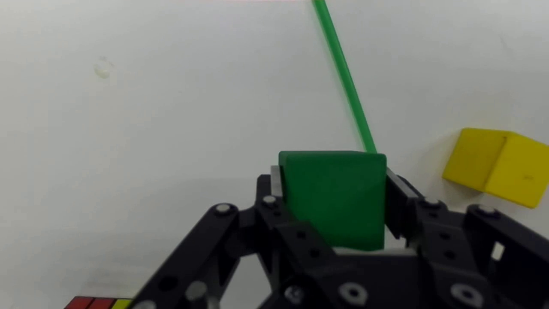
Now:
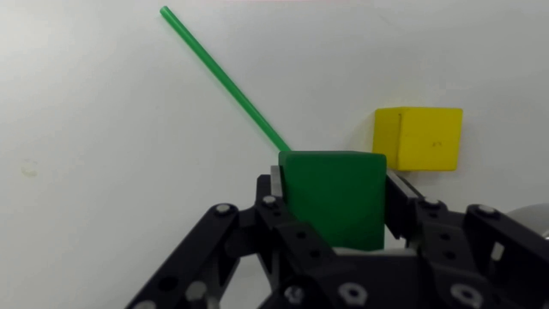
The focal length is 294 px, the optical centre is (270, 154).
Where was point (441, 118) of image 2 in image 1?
[540, 155]
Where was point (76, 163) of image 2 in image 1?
[153, 80]
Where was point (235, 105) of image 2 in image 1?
[333, 77]
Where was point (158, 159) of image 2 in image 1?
[239, 105]
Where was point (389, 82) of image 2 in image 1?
[483, 106]
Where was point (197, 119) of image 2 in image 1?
[291, 78]
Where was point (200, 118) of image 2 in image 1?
[295, 78]
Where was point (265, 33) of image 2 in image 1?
[387, 16]
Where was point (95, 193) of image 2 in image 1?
[161, 118]
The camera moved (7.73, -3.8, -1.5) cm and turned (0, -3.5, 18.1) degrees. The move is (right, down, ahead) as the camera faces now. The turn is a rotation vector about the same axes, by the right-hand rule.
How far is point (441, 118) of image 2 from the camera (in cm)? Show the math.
Same point in image 1: (540, 155)
Lens distortion: small
Without the rotation = (540, 155) rotated by (0, 3.5, -18.1) degrees = (561, 63)
Shift in x = 561 - 441 = 120 px
Pixels from centre = 561 - 270 = 291 px
Depth = (focal length × move right - pixels from centre × move ahead) / shift = (294 × 7.73 - 291 × (-1.5)) / 120 = (2272.62 - (-436.5)) / 120 = 2709.12 / 120 = 22.6 cm
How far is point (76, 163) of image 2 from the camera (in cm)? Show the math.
Same point in image 1: (153, 80)
Lens distortion: small
Without the rotation = (153, 80) rotated by (0, 3.5, -18.1) degrees = (156, 118)
Shift in x = 156 - 76 = 80 px
Pixels from centre = 156 - 270 = -114 px
Depth = (focal length × move right - pixels from centre × move ahead) / shift = (294 × 7.73 - (-114) × (-1.5)) / 80 = (2272.62 - 171) / 80 = 2101.62 / 80 = 26.3 cm
